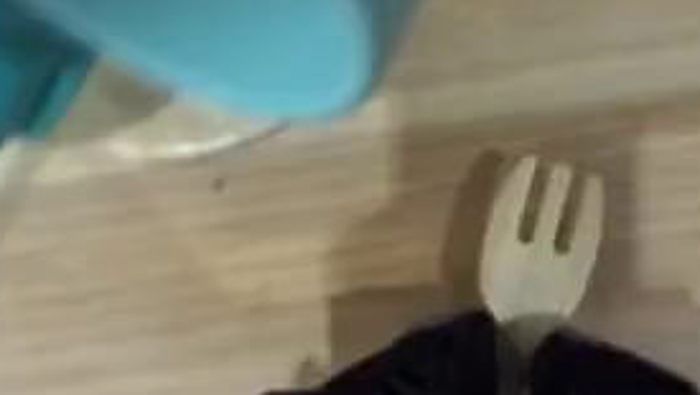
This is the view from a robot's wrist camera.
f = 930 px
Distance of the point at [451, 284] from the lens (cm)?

About 21.9 centimeters.

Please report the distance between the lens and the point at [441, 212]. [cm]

About 21.9 centimeters.

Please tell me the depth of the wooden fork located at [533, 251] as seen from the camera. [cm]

About 19.8 centimeters.

